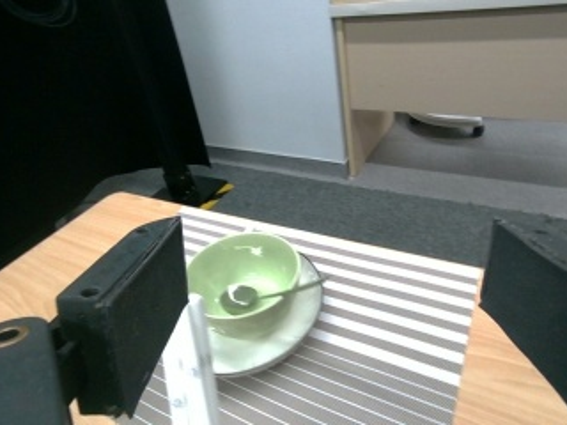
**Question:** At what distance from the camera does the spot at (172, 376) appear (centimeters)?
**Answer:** I'd say 18.6 cm.

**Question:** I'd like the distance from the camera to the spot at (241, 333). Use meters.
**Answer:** That's 0.365 m.

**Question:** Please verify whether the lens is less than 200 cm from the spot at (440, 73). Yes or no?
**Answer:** yes

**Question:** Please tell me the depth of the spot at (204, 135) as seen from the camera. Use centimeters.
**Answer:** The camera is 204.0 cm from the spot at (204, 135).

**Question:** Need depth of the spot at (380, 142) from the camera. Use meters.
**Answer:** The camera is 1.902 m from the spot at (380, 142).

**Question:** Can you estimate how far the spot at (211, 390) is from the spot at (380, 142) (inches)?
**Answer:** Approximately 72.7 in.

